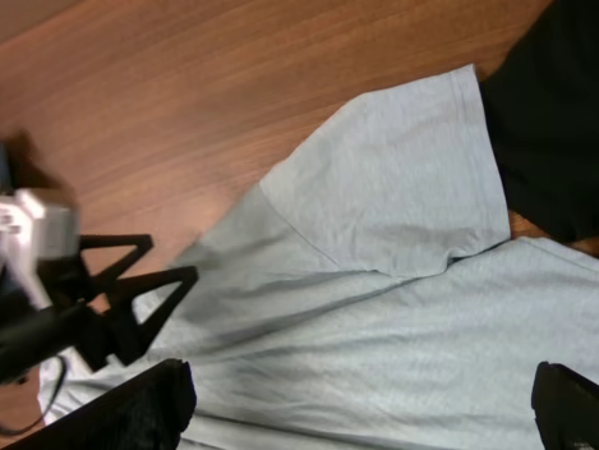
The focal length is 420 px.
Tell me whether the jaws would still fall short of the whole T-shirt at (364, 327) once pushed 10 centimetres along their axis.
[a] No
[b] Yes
b
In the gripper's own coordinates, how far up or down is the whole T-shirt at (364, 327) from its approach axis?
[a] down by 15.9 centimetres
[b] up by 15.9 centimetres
a
